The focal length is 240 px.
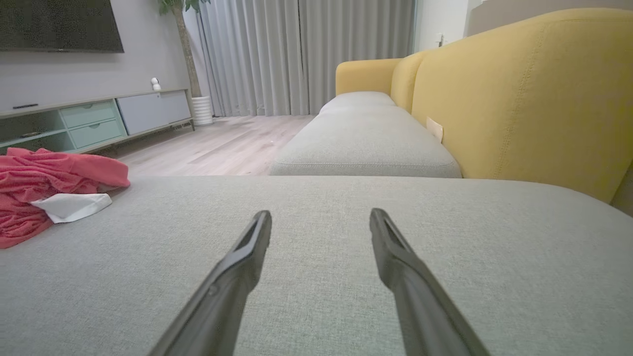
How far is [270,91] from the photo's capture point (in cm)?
378.7

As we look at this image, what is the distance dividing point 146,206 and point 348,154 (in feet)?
1.65

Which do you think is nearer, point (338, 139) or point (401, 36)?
point (338, 139)

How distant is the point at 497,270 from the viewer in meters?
0.24

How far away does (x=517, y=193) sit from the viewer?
1.282 ft

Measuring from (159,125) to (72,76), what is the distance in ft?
2.48

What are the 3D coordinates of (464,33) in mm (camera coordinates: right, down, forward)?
(942, -1049, 1512)

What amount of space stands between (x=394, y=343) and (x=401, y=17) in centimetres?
396.2

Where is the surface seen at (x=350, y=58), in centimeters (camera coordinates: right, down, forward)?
(48.0, -196.9, 341.5)

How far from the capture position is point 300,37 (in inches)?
133.60

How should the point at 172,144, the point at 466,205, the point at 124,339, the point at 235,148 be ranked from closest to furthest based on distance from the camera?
the point at 124,339, the point at 466,205, the point at 235,148, the point at 172,144

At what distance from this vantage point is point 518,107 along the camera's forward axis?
500 millimetres

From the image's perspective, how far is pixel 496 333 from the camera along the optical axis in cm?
18.5

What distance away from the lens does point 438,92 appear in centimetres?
96.9

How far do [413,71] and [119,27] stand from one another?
113.67 inches

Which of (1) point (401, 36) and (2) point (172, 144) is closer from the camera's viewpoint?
(2) point (172, 144)

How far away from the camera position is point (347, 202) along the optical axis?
14.28 inches

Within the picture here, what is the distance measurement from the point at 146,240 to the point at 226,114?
4233 mm

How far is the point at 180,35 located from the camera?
298.9 centimetres

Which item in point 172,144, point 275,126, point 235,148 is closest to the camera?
point 235,148

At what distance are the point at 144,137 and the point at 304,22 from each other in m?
2.57

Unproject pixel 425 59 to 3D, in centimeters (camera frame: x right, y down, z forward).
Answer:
(59.5, -75.8, 131.5)

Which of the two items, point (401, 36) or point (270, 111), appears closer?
point (401, 36)
